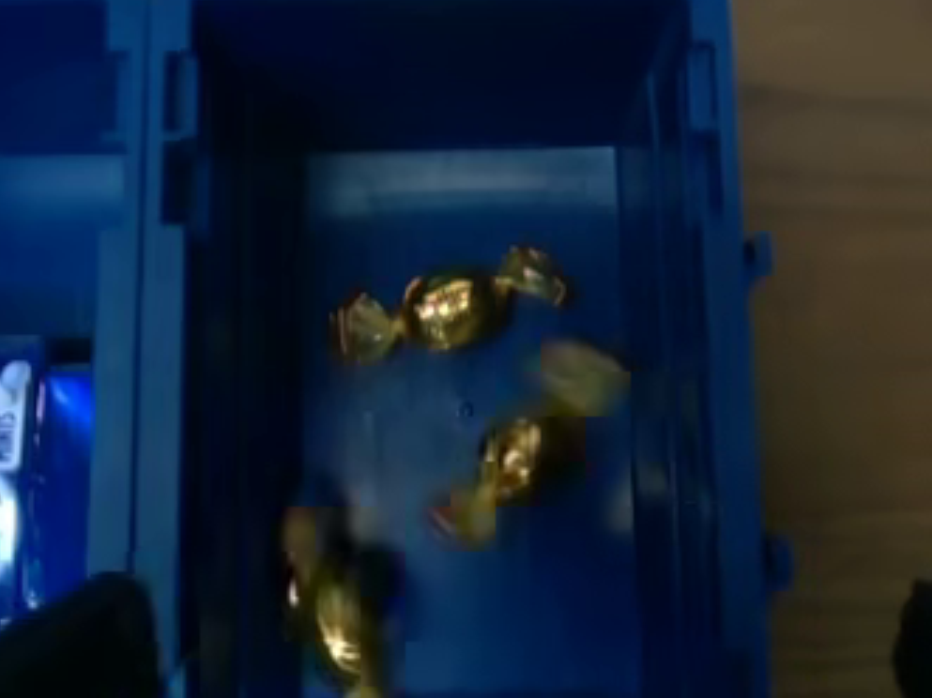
Quick one: lateral offset from the jaws to the gold candy seen at (336, 626)? Report lengths in inches. Positive means right. -1.8
Is the gold-wrapped candy seen at (449, 316) located at the right of the gripper, in this picture? Yes or no? No
up or down in the cam view to aim at the gold candy seen at (336, 626) down
